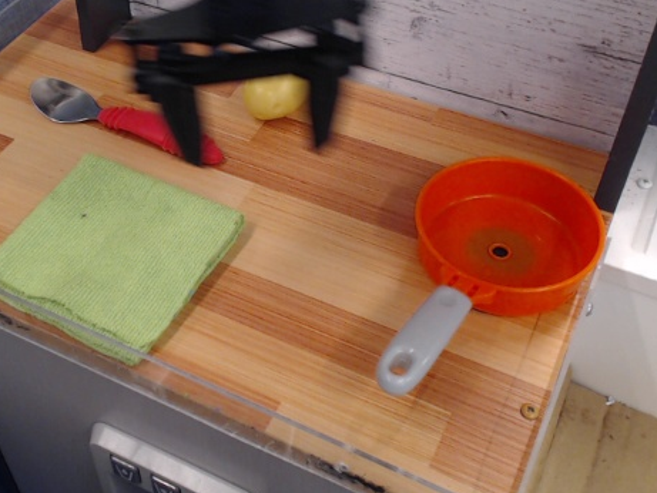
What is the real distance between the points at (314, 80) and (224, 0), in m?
0.051
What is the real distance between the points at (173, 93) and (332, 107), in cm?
6.8
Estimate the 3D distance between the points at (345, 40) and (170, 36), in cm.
7.3
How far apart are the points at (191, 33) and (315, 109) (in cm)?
6.2
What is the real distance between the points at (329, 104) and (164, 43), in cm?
7.4
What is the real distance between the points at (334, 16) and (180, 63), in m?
0.067
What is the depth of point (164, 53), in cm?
35.7
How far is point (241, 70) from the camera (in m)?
0.364
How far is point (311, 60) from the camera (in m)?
0.355
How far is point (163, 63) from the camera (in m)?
0.357
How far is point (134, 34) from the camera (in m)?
0.349
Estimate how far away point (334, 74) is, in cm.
35.6
